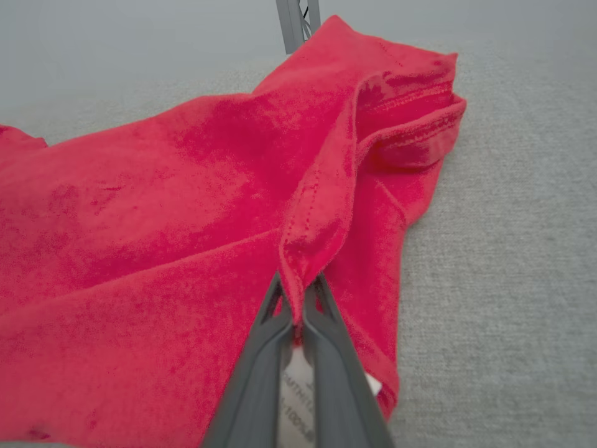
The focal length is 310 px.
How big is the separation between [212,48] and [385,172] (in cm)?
55.9

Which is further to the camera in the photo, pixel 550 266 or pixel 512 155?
pixel 512 155

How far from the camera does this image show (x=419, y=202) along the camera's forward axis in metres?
0.138

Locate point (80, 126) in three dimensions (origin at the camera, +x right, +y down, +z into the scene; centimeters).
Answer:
(-18.1, -8.1, 25.4)

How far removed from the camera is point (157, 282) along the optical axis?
0.118 meters

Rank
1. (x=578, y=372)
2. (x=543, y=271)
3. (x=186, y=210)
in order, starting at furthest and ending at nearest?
1. (x=186, y=210)
2. (x=543, y=271)
3. (x=578, y=372)

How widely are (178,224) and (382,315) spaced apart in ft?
0.310

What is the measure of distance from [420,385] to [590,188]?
0.398 feet

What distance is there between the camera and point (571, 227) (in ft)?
0.410

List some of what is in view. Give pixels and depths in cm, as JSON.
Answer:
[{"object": "garment", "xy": [145, 218], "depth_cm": 14.0}]

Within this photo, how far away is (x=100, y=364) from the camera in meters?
0.106

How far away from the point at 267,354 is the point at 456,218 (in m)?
0.107

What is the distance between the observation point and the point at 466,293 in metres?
0.112

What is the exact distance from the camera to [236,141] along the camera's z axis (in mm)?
154

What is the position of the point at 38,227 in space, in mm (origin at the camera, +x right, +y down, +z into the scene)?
(-123, 1, 140)

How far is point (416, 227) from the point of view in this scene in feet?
0.441

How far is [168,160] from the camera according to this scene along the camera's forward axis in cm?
16.1

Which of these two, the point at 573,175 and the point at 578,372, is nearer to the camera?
the point at 578,372
